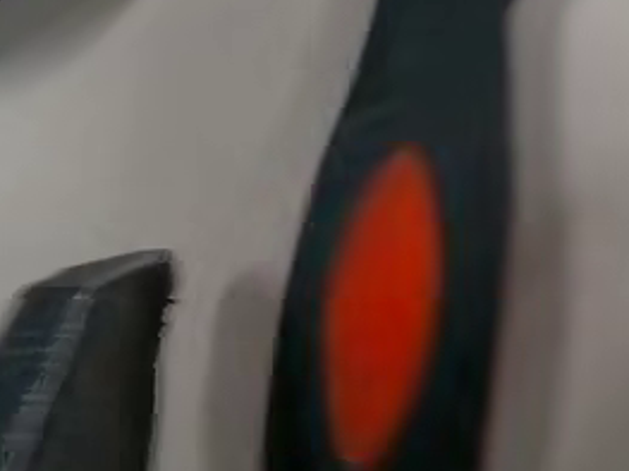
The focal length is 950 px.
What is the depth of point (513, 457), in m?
0.102
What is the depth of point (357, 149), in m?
0.116
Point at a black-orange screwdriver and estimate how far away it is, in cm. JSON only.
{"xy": [391, 314], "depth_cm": 10.6}
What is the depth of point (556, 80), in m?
0.117
